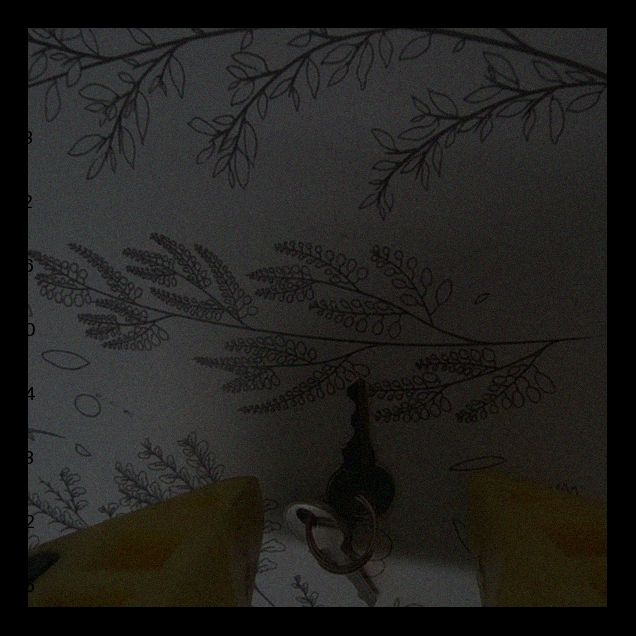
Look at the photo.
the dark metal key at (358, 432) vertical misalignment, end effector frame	up by 1.1 cm
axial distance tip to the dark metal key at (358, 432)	0.6 cm
